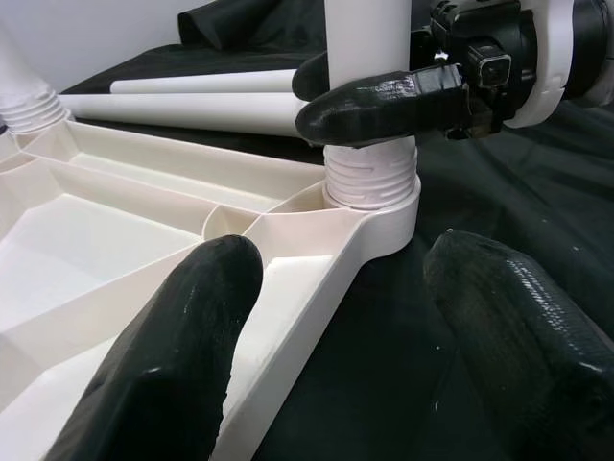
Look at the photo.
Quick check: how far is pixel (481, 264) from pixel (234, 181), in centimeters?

Looks like 21.2 centimetres.

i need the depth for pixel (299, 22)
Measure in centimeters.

About 52.6 centimetres.

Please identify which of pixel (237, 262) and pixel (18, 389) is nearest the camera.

Looks like pixel (237, 262).

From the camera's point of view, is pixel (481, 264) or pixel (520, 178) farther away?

The more distant is pixel (520, 178).

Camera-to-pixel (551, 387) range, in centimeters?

Depth: 5.8 centimetres.

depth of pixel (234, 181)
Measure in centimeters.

26.7 centimetres.

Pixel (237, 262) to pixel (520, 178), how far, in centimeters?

About 21.7 centimetres, straight-line.

